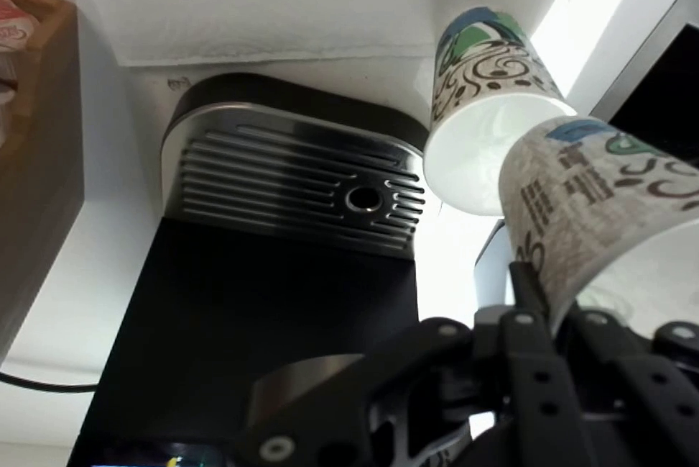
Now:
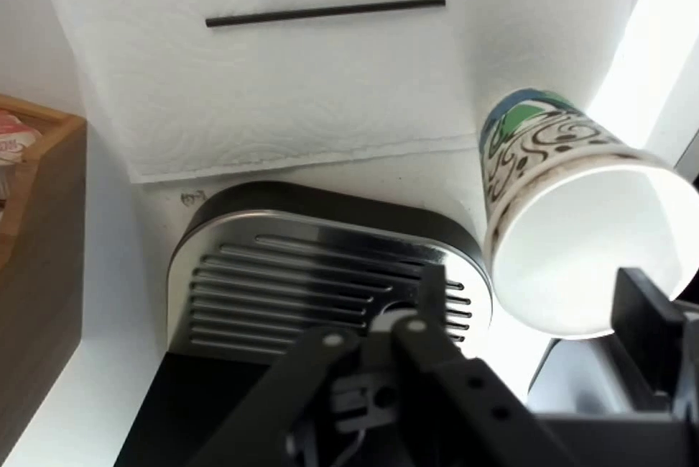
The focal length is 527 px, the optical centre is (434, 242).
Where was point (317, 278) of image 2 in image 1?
[291, 163]
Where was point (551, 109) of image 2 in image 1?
[496, 38]
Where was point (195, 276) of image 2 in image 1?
[184, 156]
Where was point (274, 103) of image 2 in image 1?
[250, 2]
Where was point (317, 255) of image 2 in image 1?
[291, 145]
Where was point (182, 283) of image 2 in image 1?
[173, 161]
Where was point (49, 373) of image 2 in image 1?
[62, 229]
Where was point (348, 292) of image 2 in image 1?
[318, 177]
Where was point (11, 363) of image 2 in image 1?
[34, 221]
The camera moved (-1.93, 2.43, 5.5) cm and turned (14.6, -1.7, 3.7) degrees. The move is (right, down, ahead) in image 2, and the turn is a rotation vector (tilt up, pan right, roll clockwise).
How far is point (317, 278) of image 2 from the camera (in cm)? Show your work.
Same point in image 1: (291, 163)
Lens distortion: small
With the camera's turn undone = (291, 163) rotated by (-14.6, 1.7, -3.7) degrees = (308, 307)
Shift in y = 307 - 278 = 29 px
Pixels from centre = 307 - 242 = 65 px
Depth = (focal length * move down - pixels from centre * move ahead) / shift = (527 * 2.43 - 65 * 5.5) / 29 = (1280.61 - 357.5) / 29 = 923.11 / 29 = 31.8 cm
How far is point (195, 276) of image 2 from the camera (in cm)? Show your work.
Same point in image 1: (184, 156)
Lens distortion: small
With the camera's turn undone = (184, 156) rotated by (-14.6, 1.7, -3.7) degrees = (204, 307)
Shift in y = 307 - 276 = 31 px
Pixels from centre = 307 - 242 = 65 px
Depth = (focal length * move down - pixels from centre * move ahead) / shift = (527 * 2.43 - 65 * 5.5) / 31 = (1280.61 - 357.5) / 31 = 923.11 / 31 = 29.8 cm
